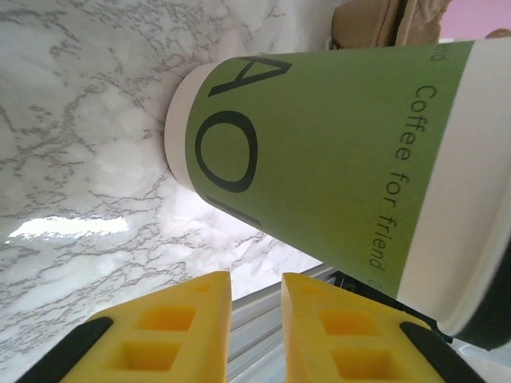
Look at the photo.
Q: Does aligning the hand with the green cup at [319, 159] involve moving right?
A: Yep
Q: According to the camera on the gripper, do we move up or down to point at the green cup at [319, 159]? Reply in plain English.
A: Direction: up.
